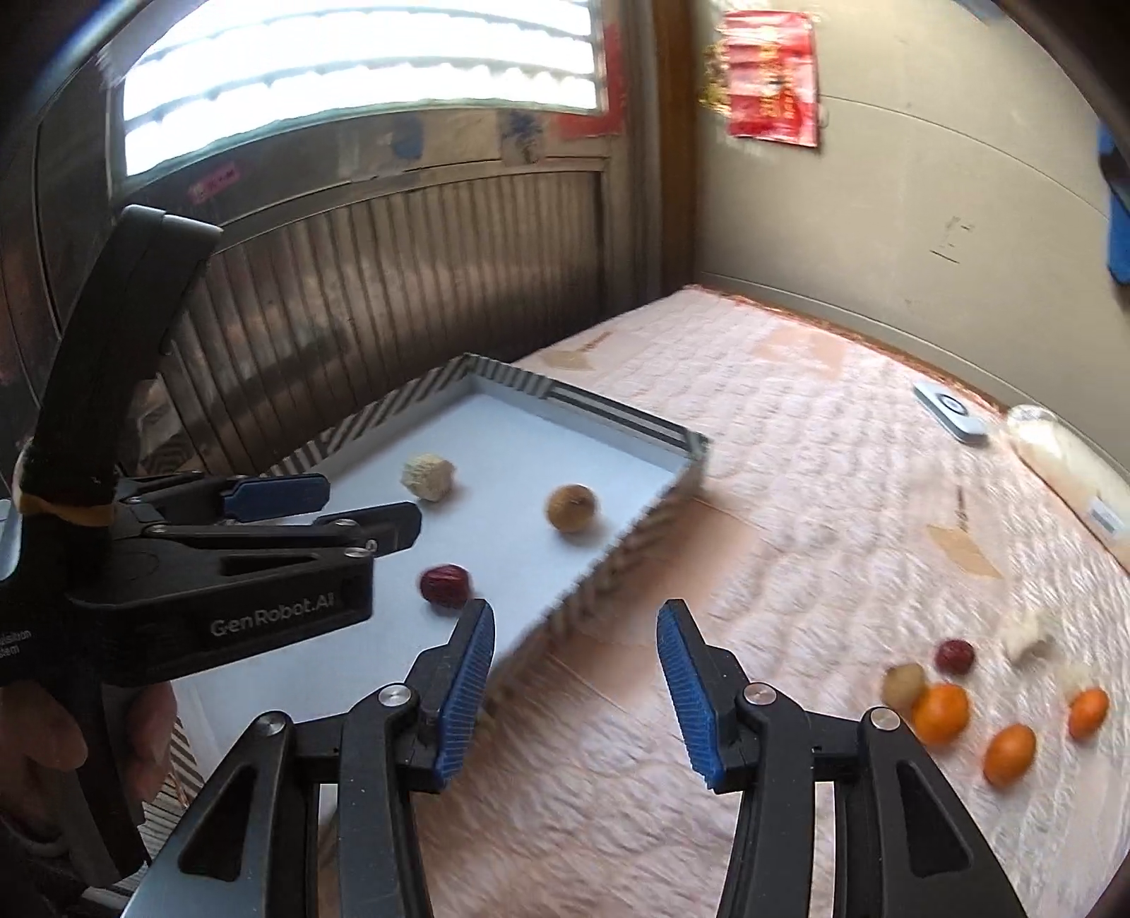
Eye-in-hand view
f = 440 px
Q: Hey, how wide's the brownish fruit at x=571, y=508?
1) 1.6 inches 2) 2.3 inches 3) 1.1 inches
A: 3
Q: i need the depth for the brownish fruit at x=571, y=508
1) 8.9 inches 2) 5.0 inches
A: 1
